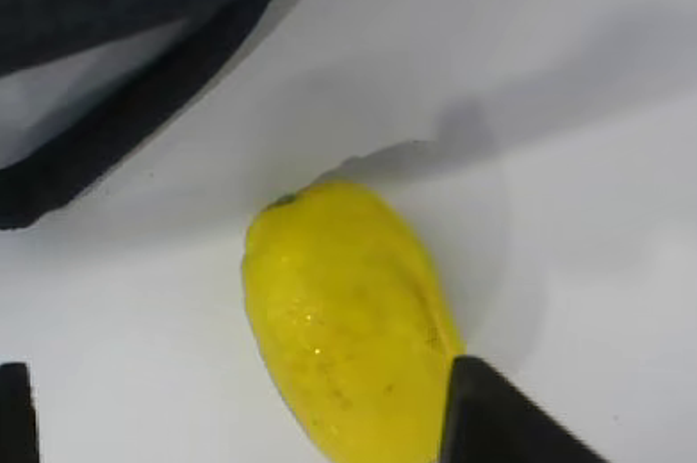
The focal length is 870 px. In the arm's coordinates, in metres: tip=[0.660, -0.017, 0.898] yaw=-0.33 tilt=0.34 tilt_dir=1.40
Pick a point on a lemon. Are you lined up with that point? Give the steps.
Lemon: pixel (350, 332)
Where the gripper would land: (247, 316)
Offset right in the image ≈ 0.023 m
Offset up in the image ≈ -0.002 m
Image right, in the arm's axes = (cos(yaw), sin(yaw)) = (cos(-0.33), sin(-0.33)) = (0.946, -0.324)
Image up, in the arm's axes = (-sin(yaw), cos(yaw)) = (0.324, 0.946)
Move = offset right · image right + offset up · image up = 0.023 · (0.946, -0.324) + (-0.002) · (0.324, 0.946) = (0.021, -0.009) m
Target = tip + move = (0.660, -0.017) + (0.021, -0.009) = (0.681, -0.026) m
Length of the move = √(0.021² + (-0.009)²) = 0.023 m
Lined up (within 0.02 m)? 0.023 ≥ 0.02, so no
